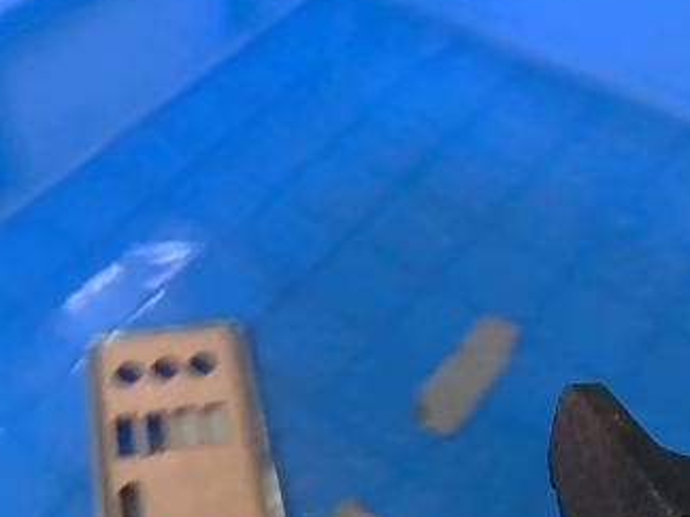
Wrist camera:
> Estimate depth: the spot at (96, 294). Answer in mm. Format: JSON
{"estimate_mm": 315}
> In terms of distance from the camera, does the spot at (665, 496) exceed the spot at (199, 228)? Format: JSON
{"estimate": false}
> Depth to the spot at (50, 120), please. Answer in mm. Format: JSON
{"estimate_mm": 340}
> what depth is the spot at (258, 475) at
Answer in mm. Format: JSON
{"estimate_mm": 262}
> camera to the spot at (395, 375) distance pls
Answer in mm. Format: JSON
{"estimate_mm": 294}
